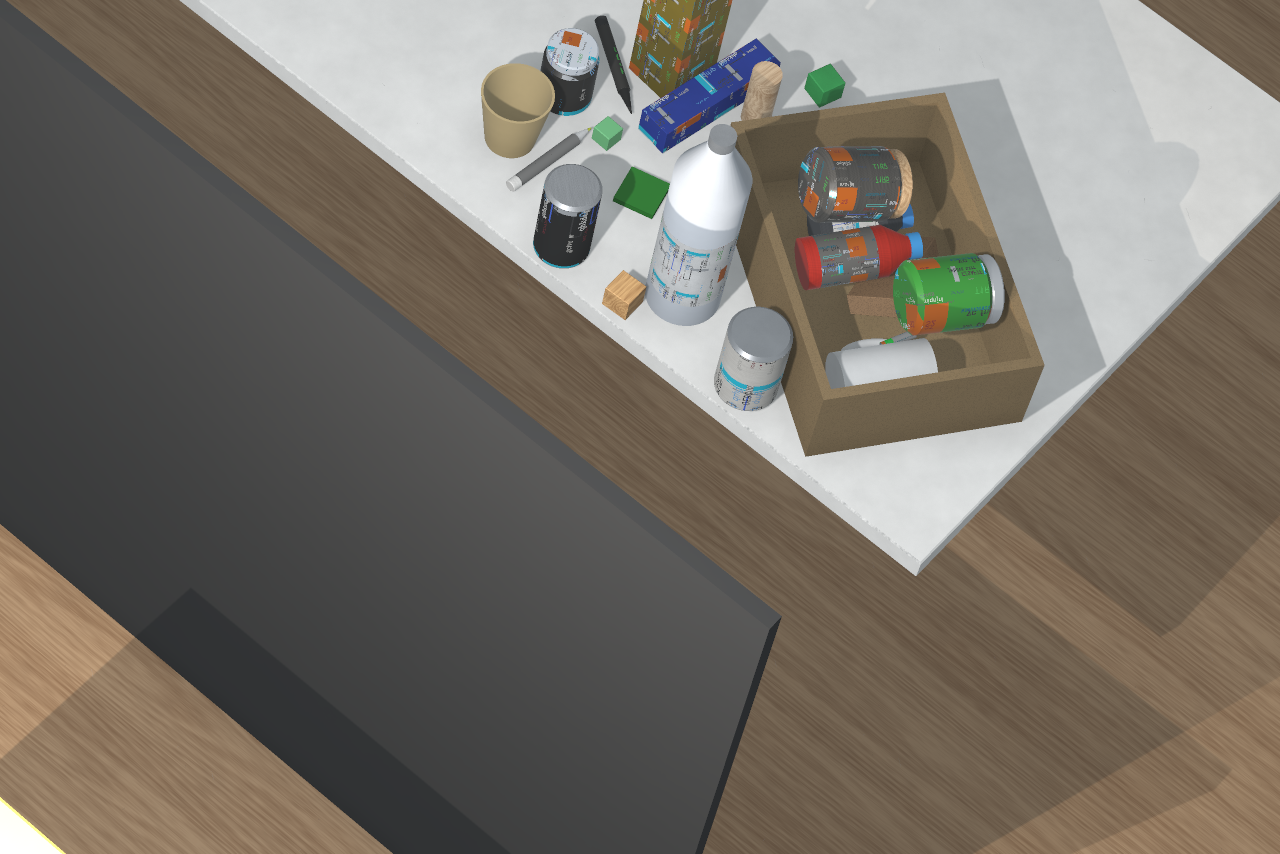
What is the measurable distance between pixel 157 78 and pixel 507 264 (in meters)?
0.556

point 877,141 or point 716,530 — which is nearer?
point 877,141

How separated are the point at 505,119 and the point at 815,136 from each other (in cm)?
36.0

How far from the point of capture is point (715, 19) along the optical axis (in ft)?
15.457

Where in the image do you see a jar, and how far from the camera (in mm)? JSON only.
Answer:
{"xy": [948, 293], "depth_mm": 4535}

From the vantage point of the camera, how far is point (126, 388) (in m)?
4.690

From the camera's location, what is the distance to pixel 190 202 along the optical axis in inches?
168.88

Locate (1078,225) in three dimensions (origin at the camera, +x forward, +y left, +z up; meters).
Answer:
(4.792, -0.516, 0.237)

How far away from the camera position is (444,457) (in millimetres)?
4273

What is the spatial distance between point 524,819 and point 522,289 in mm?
1015

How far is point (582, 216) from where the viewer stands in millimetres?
4572

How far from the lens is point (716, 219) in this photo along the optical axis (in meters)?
4.463

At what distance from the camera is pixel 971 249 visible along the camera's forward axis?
4.674 metres

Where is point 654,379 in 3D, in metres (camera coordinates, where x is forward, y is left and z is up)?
(5.454, -0.019, 0.064)

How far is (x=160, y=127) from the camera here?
13.985 ft

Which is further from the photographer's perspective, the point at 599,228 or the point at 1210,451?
the point at 1210,451

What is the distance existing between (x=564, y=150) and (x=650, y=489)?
2.472 feet
